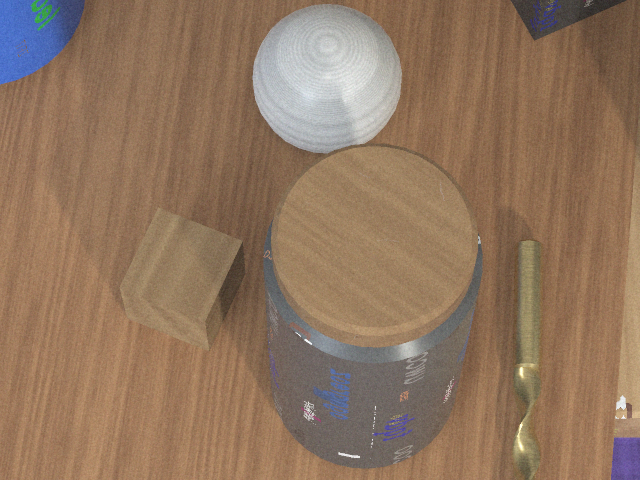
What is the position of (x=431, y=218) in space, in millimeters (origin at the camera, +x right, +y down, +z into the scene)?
(34, -7, 638)

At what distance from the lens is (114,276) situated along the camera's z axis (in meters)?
0.79

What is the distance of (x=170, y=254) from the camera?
75.6 centimetres

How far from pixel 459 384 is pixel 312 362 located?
127 mm

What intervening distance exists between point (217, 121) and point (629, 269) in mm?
170

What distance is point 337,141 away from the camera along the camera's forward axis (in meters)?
0.78

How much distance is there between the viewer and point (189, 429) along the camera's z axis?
0.77m

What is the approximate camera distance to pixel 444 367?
2.219 feet

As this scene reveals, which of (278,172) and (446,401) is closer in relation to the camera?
(446,401)

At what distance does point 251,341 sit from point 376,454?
72 mm

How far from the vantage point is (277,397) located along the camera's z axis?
29.27 inches

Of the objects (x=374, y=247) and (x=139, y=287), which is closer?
(x=374, y=247)

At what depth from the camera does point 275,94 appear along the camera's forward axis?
769 millimetres

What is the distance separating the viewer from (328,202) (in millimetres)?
640

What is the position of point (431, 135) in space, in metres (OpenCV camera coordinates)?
(0.044, -0.041, 0.811)

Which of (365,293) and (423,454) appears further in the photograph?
(423,454)

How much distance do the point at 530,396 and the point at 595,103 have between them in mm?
128
